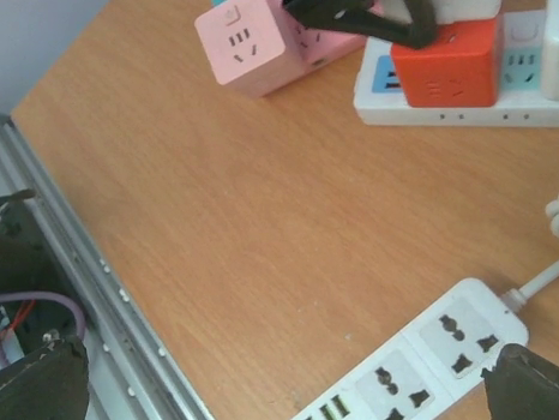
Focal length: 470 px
Sliding the red cube at (450, 60) over to the small white power strip at (402, 390) would move it in the image in this vertical direction: down.
The direction the small white power strip at (402, 390) must move sideways to be horizontally centred in the image is left.
For horizontal centring in the image, the red cube at (450, 60) has to move to the left.
